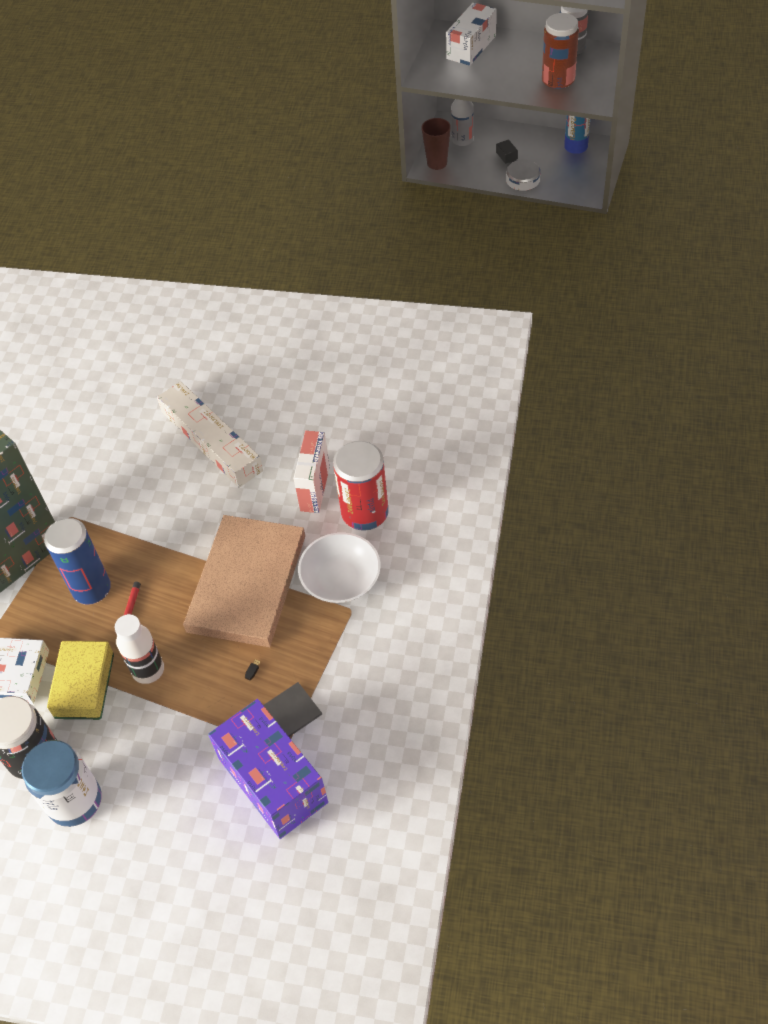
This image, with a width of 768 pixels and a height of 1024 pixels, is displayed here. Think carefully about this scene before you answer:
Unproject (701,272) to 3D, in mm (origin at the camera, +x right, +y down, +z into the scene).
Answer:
(743, -561, 2829)

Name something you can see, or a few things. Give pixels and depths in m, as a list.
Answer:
- box (312, 471): 1.622 m
- jar (20, 732): 1.399 m

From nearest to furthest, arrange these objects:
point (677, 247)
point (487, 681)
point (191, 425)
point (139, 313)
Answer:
1. point (191, 425)
2. point (139, 313)
3. point (487, 681)
4. point (677, 247)

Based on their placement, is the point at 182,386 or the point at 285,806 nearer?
the point at 285,806

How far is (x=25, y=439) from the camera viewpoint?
1787 millimetres

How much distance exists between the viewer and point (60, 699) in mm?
1497

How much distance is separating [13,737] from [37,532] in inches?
12.77

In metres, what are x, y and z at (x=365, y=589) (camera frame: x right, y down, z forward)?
(-0.024, 0.101, 1.579)

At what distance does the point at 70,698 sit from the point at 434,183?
76.87 inches

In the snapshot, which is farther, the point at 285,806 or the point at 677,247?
the point at 677,247

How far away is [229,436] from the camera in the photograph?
1.720 metres

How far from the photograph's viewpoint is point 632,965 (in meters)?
1.951

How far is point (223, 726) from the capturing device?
1.416 metres

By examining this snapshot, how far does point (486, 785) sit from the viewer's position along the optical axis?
7.023ft

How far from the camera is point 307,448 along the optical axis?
1.645m

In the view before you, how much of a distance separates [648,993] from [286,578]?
0.936m

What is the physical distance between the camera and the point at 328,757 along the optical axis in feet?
4.818

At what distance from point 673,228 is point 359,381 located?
1417 mm
